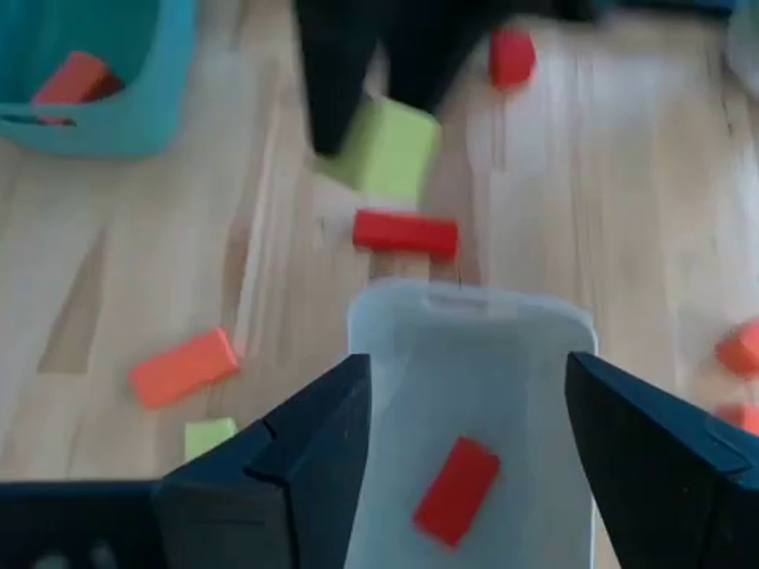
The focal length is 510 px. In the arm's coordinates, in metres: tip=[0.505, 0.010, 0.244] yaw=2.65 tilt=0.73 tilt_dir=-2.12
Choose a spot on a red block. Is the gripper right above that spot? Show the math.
Red block: at (459, 489)
Where the gripper would land: (421, 449)
Offset right in the image ≈ 0.023 m
Offset up in the image ≈ -0.025 m
Image right, in the arm's axes = (cos(yaw), sin(yaw)) = (cos(2.65), sin(2.65)) = (-0.882, 0.472)
Image up, in the arm's axes = (-sin(yaw), cos(yaw)) = (-0.472, -0.882)
Move = offset right × image right + offset up × image up = 0.023 × (-0.882, 0.472) + (-0.025) × (-0.472, -0.882) = (-0.008, 0.033) m
Target = tip + move = (0.505, 0.010) + (-0.008, 0.033) = (0.497, 0.043) m
Length of the move = √((-0.008)² + 0.033²) = 0.034 m
Lined up (within 0.02 m)? 0.034 ≥ 0.02, so no
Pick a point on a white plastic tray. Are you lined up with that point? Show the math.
White plastic tray: at (467, 345)
Where the gripper would land: (421, 449)
Offset right in the image ≈ 0.031 m
Offset up in the image ≈ 0.068 m
Image right, in the arm's axes = (cos(yaw), sin(yaw)) = (cos(2.65), sin(2.65)) = (-0.882, 0.472)
Image up, in the arm's axes = (-sin(yaw), cos(yaw)) = (-0.472, -0.882)
Move = offset right × image right + offset up × image up = 0.031 × (-0.882, 0.472) + 0.068 × (-0.472, -0.882) = (-0.059, -0.045) m
Target = tip + move = (0.505, 0.010) + (-0.059, -0.045) = (0.446, -0.035) m
Length of the move = √((-0.059)² + (-0.045)²) = 0.074 m
Lined up (within 0.02 m)? 0.074 ≥ 0.02, so no
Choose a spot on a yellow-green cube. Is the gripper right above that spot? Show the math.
Yellow-green cube: at (378, 165)
Where the gripper would land: (421, 449)
Offset right in the image ≈ -0.025 m
Offset up in the image ≈ 0.078 m
Image right, in the arm's axes = (cos(yaw), sin(yaw)) = (cos(2.65), sin(2.65)) = (-0.882, 0.472)
Image up, in the arm's axes = (-sin(yaw), cos(yaw)) = (-0.472, -0.882)
Move = offset right × image right + offset up × image up = -0.025 × (-0.882, 0.472) + 0.078 × (-0.472, -0.882) = (-0.015, -0.081) m
Target = tip + move = (0.505, 0.010) + (-0.015, -0.081) = (0.490, -0.071) m
Length of the move = √((-0.015)² + (-0.081)²) = 0.082 m
Lined up (within 0.02 m)? 0.082 ≥ 0.02, so no
